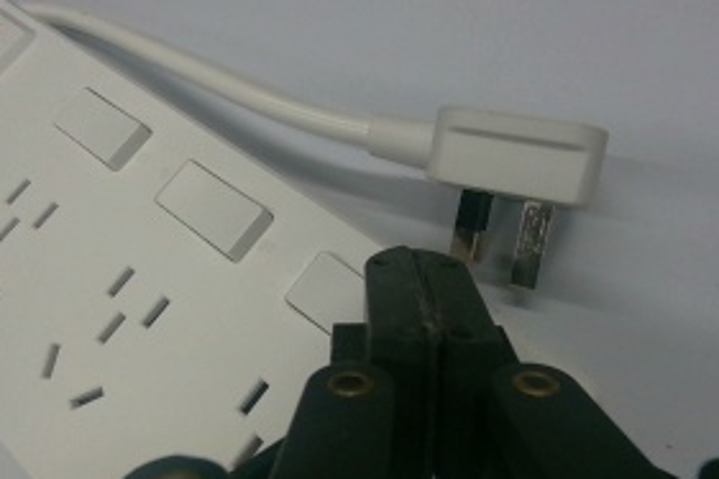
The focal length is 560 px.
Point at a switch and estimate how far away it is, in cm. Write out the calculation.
Location: (229, 219)
Edges: (197, 231), (230, 188)
Size in pixels = √((230 - 197)² + (231 - 188)²) = 54 px
Physical size ≈ 1.3 cm
Distance = focal length · physical size / size in pixels = 560 · 1.3 / 54 = 13.5 cm
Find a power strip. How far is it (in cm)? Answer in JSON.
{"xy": [121, 283], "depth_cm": 12.9}
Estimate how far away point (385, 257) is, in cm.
10.5
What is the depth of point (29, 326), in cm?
13.0
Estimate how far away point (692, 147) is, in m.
0.139
